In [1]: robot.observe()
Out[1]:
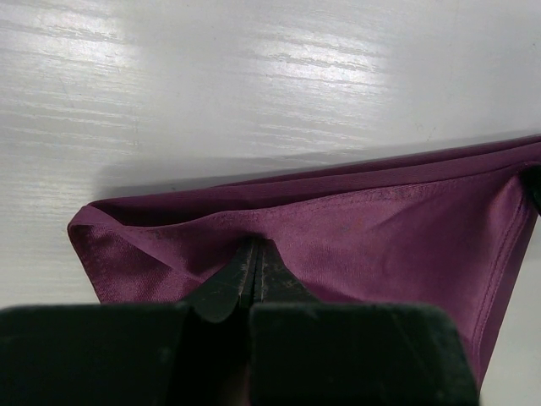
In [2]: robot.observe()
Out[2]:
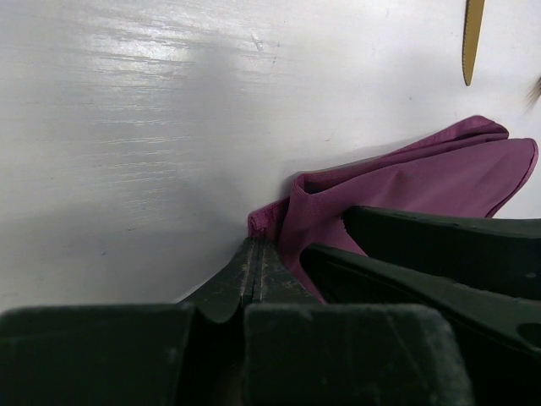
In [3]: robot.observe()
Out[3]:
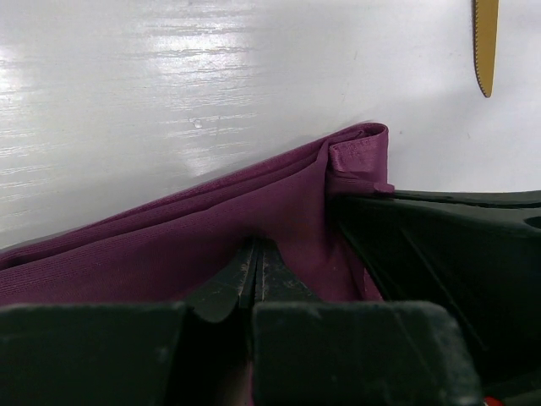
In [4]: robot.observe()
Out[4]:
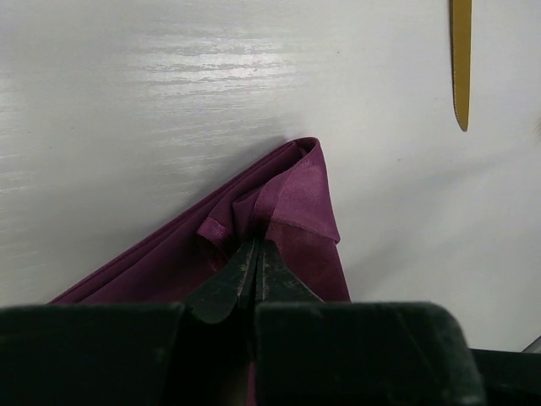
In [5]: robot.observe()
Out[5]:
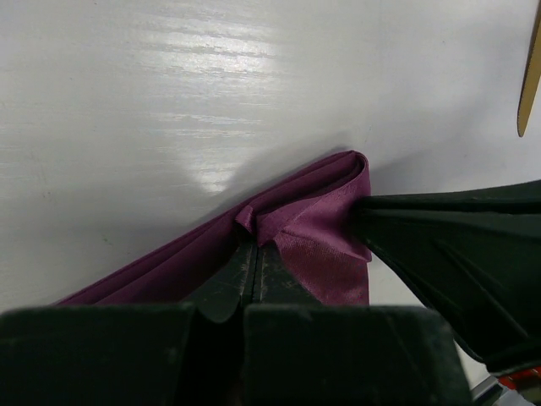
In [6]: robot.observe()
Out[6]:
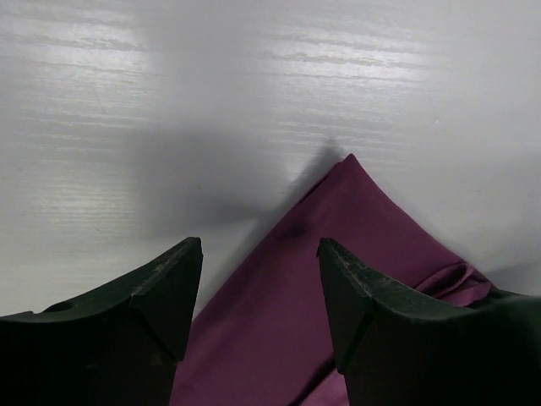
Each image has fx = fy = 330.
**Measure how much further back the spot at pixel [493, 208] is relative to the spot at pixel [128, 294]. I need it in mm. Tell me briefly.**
About 115 mm.

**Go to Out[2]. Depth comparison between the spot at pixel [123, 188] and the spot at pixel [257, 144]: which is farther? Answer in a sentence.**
That would be the spot at pixel [257, 144].

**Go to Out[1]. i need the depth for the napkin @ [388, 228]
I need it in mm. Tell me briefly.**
Somewhere near 178 mm.

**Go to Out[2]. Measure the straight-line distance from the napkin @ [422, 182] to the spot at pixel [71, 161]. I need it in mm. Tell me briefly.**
Around 181 mm, point to point.

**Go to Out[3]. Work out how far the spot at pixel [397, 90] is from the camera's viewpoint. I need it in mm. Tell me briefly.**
159 mm or so.

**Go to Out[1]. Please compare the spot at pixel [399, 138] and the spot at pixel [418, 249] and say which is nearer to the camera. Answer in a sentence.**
The spot at pixel [399, 138] sits closer.

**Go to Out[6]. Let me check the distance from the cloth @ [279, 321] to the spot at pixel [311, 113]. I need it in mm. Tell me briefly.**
Roughly 118 mm.

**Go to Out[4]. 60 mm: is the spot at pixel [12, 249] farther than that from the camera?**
Yes.

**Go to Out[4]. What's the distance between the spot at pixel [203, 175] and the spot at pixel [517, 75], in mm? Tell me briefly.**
Just about 269 mm.

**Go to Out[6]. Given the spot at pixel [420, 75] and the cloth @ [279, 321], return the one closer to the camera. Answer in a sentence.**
The spot at pixel [420, 75] is in front.

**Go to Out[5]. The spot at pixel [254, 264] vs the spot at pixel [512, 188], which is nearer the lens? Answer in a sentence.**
It looks like the spot at pixel [254, 264] is nearer.

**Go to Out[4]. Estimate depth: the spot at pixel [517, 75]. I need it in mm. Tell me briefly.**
262 mm or so.

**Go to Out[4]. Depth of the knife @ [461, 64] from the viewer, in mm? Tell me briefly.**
Estimated at 218 mm.

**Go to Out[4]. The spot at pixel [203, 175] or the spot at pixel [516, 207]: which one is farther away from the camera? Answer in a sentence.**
The spot at pixel [516, 207] is the farther one.

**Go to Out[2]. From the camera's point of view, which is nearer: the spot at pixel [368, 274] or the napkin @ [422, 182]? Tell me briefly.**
the spot at pixel [368, 274]

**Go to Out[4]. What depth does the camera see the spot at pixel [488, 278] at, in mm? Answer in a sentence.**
The depth is 362 mm.

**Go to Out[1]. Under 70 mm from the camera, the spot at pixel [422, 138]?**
No.

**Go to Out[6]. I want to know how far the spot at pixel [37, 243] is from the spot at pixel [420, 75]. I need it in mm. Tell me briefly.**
~191 mm

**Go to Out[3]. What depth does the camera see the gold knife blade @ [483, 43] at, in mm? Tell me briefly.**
176 mm from the camera.

